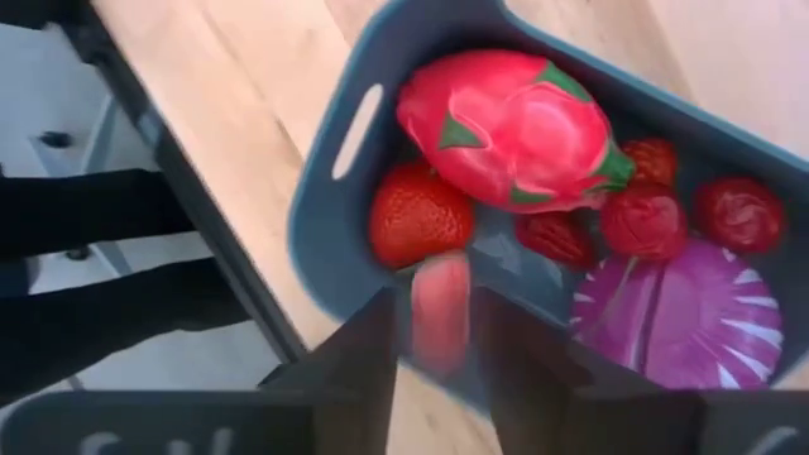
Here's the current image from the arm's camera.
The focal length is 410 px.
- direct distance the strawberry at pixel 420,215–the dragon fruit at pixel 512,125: 43 mm
